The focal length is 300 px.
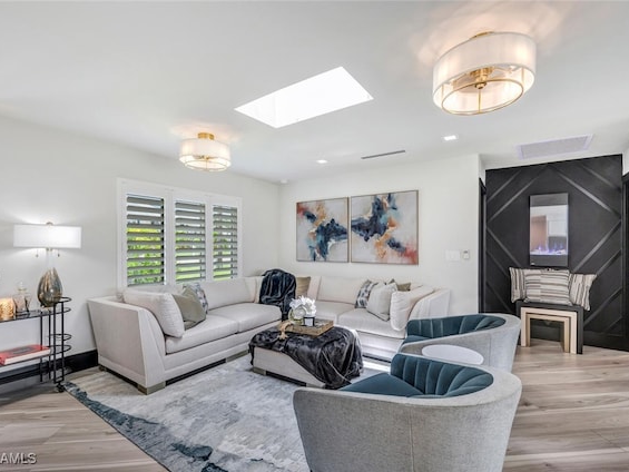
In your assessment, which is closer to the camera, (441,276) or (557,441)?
(557,441)

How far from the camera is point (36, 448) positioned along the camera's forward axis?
80.3 inches

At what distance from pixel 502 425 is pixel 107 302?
11.4 ft

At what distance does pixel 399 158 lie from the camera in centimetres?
419

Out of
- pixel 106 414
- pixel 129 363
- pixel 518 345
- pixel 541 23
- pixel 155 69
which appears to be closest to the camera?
pixel 541 23

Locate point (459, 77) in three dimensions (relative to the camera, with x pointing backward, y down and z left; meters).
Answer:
(-1.66, -0.88, -0.80)

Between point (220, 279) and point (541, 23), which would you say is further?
point (220, 279)

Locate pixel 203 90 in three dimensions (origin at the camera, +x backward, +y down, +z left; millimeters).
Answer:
(-2288, -1105, 846)

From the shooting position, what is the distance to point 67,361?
317cm

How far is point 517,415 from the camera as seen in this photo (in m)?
2.41

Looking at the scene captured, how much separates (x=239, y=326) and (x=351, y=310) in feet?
4.94

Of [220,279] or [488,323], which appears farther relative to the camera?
[220,279]

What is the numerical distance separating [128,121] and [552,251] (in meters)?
5.53

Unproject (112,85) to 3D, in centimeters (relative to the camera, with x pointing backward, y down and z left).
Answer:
(-223, -112, 149)

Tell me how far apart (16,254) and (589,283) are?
6.50 meters

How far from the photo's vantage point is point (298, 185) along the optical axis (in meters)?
5.64

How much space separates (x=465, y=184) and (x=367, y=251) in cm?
169

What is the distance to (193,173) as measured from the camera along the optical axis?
4.42m

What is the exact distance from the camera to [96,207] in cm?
341

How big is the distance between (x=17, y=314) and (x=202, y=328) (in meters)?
1.56

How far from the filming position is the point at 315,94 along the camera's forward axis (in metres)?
2.71

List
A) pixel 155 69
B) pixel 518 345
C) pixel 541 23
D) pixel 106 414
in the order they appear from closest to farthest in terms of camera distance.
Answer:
1. pixel 541 23
2. pixel 155 69
3. pixel 106 414
4. pixel 518 345

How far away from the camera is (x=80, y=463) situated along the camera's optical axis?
1.90 m
